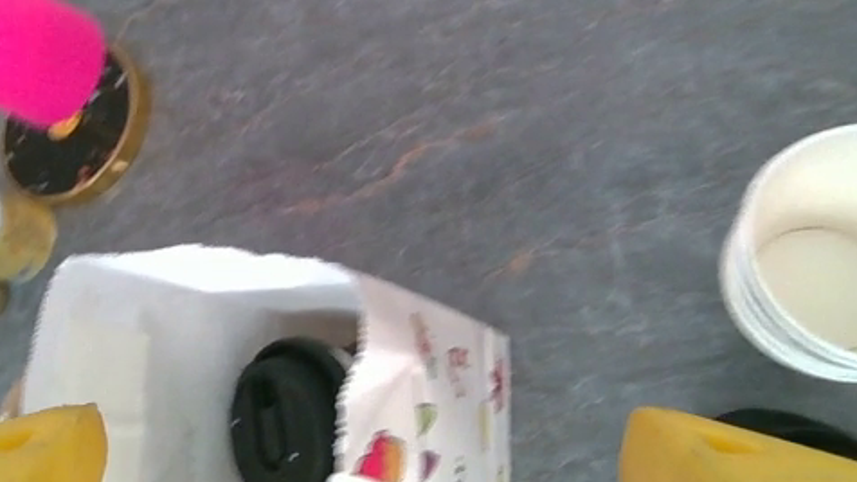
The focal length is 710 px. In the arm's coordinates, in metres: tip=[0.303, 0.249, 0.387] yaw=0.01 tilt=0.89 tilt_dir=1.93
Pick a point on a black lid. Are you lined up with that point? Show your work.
Black lid: at (281, 427)
Spot straight below the gripper: (608, 442)
Gap right in the image ≈ -0.131 m
Gap up in the image ≈ 0.008 m
Image right, in the arm's axes = (cos(yaw), sin(yaw)) = (cos(0.01), sin(0.01)) = (1.000, 0.010)
Image up, in the arm's axes = (-sin(yaw), cos(yaw)) = (-0.010, 1.000)
Move = gap right · image right + gap up · image up = -0.131 · (1.000, 0.010) + 0.008 · (-0.010, 1.000) = (-0.131, 0.007) m
Goal = tip + move = (0.303, 0.249) + (-0.131, 0.007) = (0.172, 0.256) m
Distance to move = √((-0.131)² + 0.007²) = 0.131 m
Lined up (within 0.02 m)? 0.131 ≥ 0.02, so no
